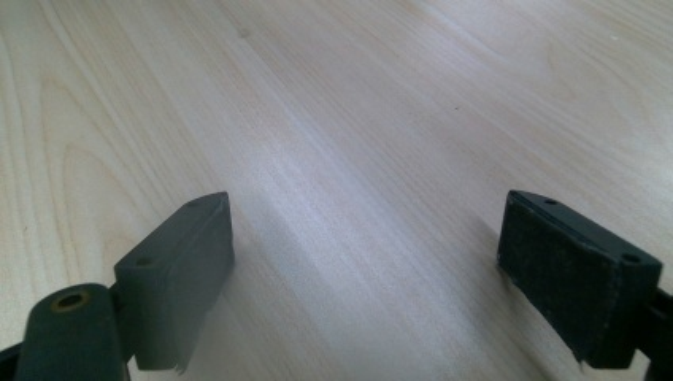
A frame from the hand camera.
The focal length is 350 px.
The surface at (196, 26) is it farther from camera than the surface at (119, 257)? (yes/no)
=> yes
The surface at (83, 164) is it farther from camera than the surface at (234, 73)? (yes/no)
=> no
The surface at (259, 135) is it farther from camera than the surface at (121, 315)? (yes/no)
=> yes
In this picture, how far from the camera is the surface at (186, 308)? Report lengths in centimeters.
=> 6.6
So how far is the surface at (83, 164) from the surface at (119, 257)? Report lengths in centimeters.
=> 4.3
